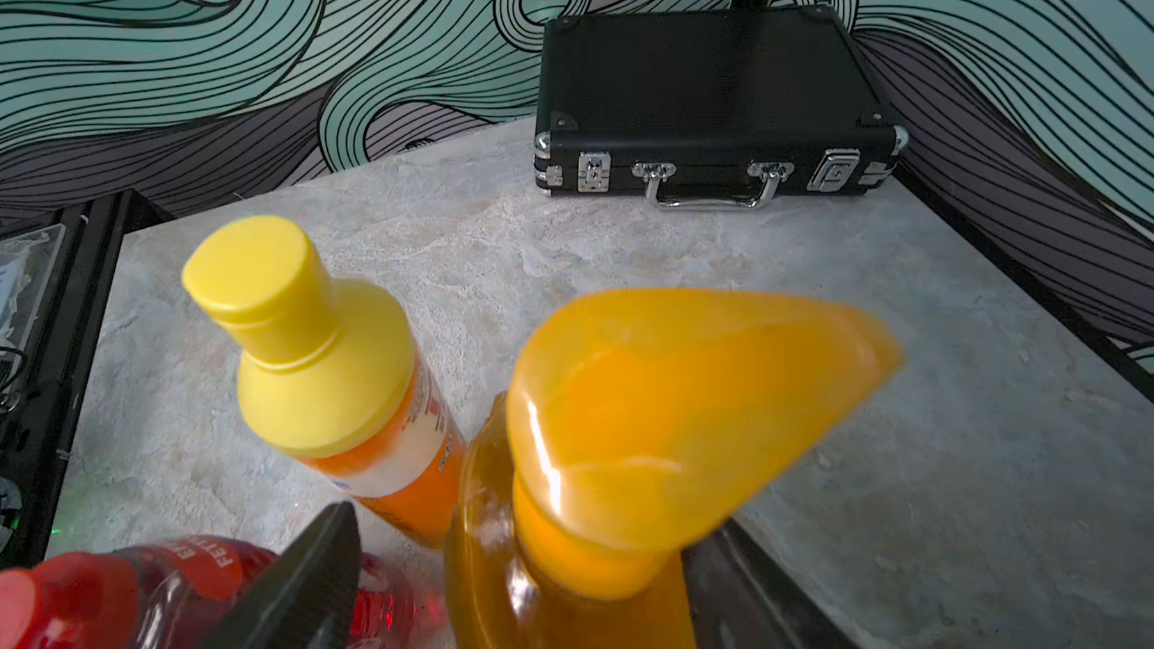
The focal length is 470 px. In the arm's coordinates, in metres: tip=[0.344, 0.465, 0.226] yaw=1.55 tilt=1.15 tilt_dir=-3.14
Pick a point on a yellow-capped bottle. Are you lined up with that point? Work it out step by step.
Yellow-capped bottle: at (342, 401)
Going straight down, the gripper lands at: (531, 623)
Gap right in the picture: about -0.048 m
Gap up in the picture: about 0.033 m
Picture right, in the arm's axes = (cos(yaw), sin(yaw)) = (cos(1.55), sin(1.55)) = (0.021, 1.000)
Picture up, in the arm's axes = (-sin(yaw), cos(yaw)) = (-1.000, 0.021)
Move = gap right * picture right + gap up * picture up = -0.048 * (0.021, 1.000) + 0.033 * (-1.000, 0.021) = (-0.034, -0.047) m
New position = tip + move = (0.344, 0.465) + (-0.034, -0.047) = (0.310, 0.418) m
Distance to move = sqrt((-0.034)^2 + (-0.047)^2) = 0.058 m
Lined up (within 0.02 m)? 0.058 >= 0.02, so no
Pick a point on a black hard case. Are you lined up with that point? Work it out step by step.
Black hard case: at (704, 91)
Going straight down, the gripper lands at: (531, 623)
Gap right in the picture: about 0.165 m
Gap up in the picture: about 0.363 m
Picture right, in the arm's axes = (cos(yaw), sin(yaw)) = (cos(1.55), sin(1.55)) = (0.021, 1.000)
Picture up, in the arm's axes = (-sin(yaw), cos(yaw)) = (-1.000, 0.021)
Move = gap right * picture right + gap up * picture up = 0.165 * (0.021, 1.000) + 0.363 * (-1.000, 0.021) = (-0.360, 0.173) m
New position = tip + move = (0.344, 0.465) + (-0.360, 0.173) = (-0.016, 0.638) m
Distance to move = sqrt((-0.360)^2 + 0.173^2) = 0.399 m
Lined up (within 0.02 m)? 0.399 >= 0.02, so no
